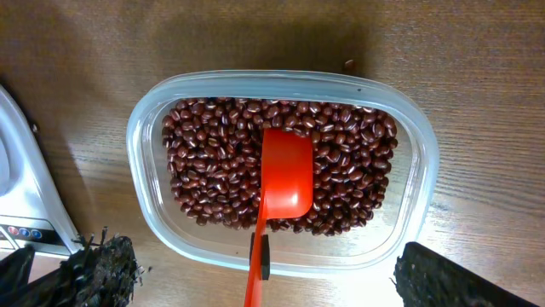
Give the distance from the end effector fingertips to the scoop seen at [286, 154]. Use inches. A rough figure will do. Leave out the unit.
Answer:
3
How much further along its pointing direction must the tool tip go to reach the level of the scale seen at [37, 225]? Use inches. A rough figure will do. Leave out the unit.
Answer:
6
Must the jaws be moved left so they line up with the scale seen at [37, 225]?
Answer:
yes
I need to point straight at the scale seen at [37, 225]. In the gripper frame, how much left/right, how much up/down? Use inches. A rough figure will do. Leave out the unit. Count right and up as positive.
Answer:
(-9, -4)
